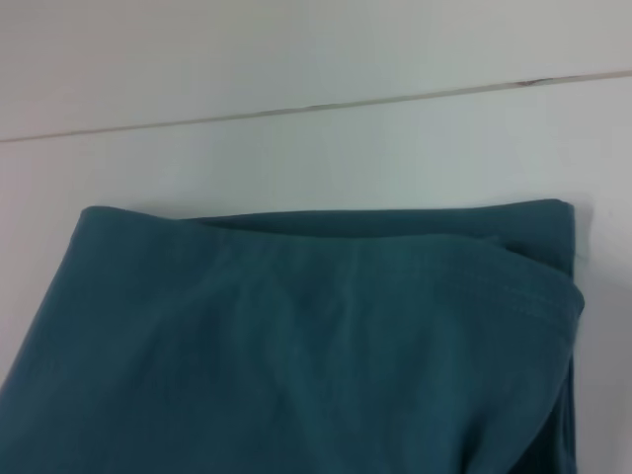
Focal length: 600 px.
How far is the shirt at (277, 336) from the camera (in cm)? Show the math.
Real size ≈ 23.4 cm
Endpoints: (27, 336), (575, 336)
Size in pixels = 575 - 27 = 548 px
Distance = focal length · real size / size in pixels = 600 · 23.4 / 548 = 25.6 cm
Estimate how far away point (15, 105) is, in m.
0.442
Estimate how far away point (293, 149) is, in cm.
32.2
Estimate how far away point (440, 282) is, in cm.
23.1
